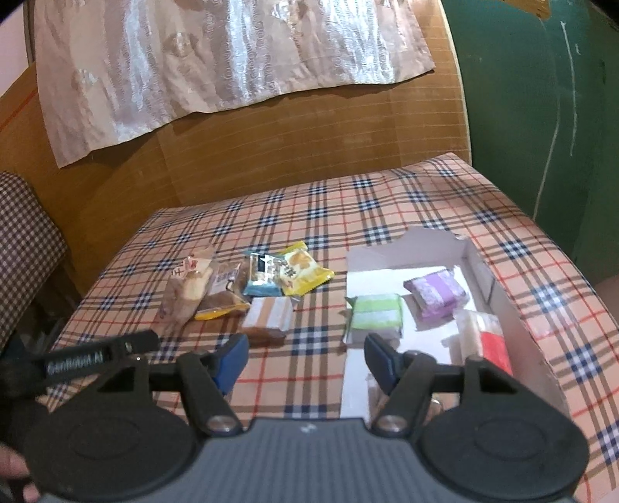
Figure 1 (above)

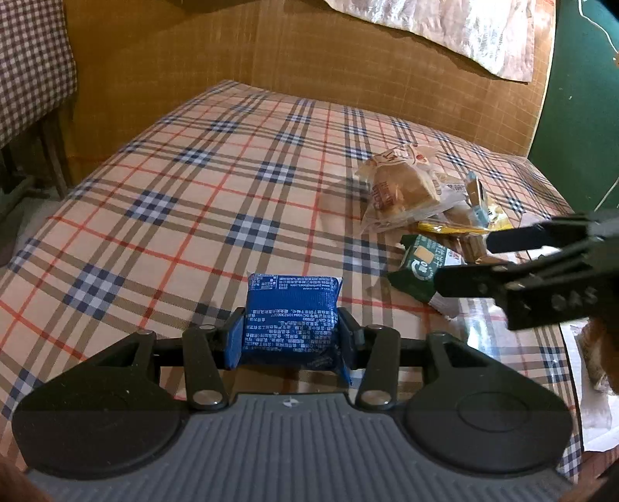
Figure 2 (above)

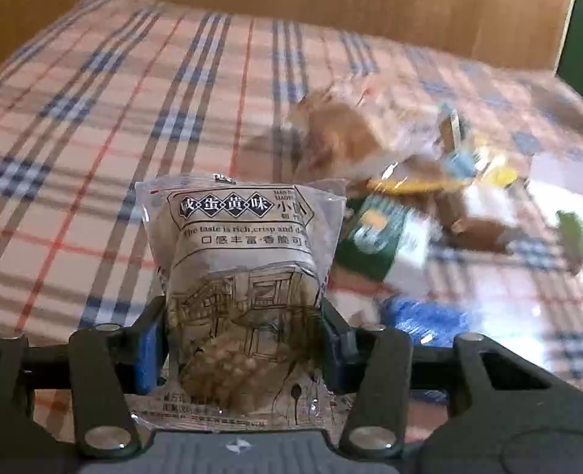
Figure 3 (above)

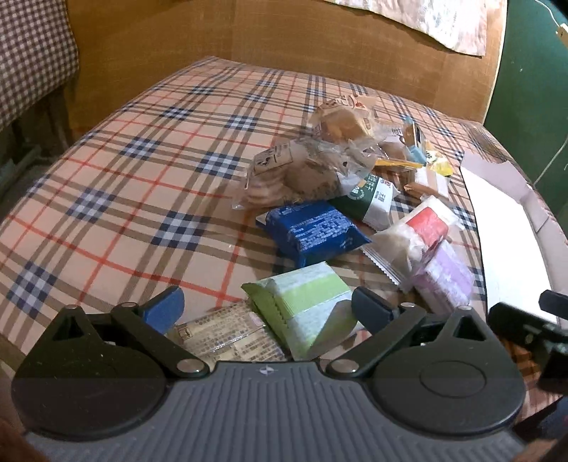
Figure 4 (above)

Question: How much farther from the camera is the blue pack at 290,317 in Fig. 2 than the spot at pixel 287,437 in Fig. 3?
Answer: 6.7 centimeters

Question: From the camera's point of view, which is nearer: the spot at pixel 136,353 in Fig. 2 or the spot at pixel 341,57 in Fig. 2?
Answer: the spot at pixel 136,353 in Fig. 2

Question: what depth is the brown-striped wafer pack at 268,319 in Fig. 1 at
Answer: 29.3 centimeters

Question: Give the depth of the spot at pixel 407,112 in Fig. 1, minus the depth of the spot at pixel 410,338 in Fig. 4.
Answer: 60.9 centimeters

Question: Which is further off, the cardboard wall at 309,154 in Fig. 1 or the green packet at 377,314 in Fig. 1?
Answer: the cardboard wall

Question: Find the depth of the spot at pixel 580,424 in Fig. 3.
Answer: 6.0 centimeters

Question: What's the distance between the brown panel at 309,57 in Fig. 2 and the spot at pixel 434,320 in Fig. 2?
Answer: 74.6 centimeters

